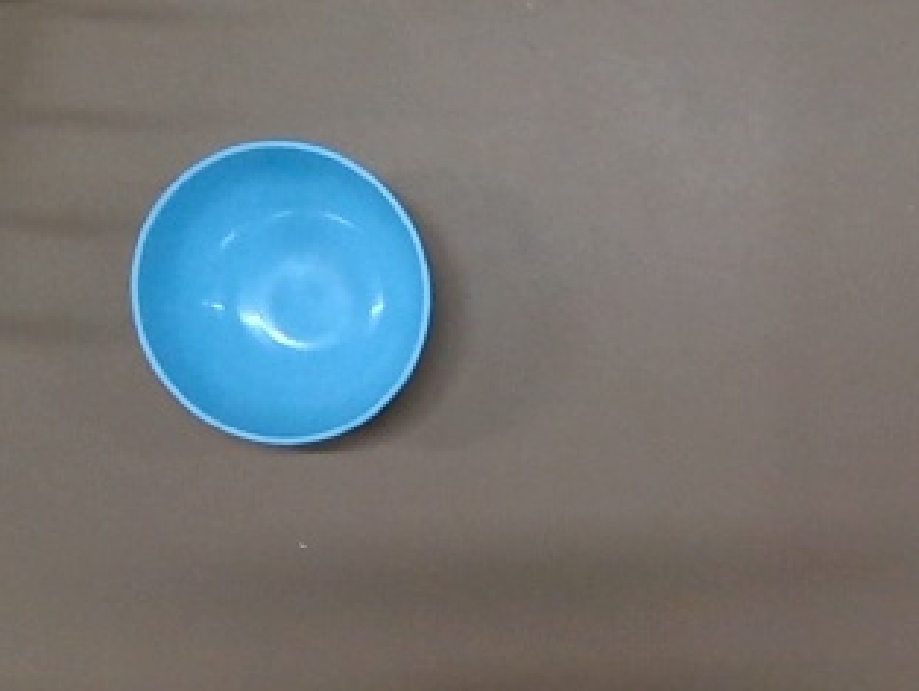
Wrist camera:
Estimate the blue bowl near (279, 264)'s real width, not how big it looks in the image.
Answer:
Approximately 0.132 m.
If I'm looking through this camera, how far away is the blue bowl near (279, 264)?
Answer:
Approximately 0.540 m.
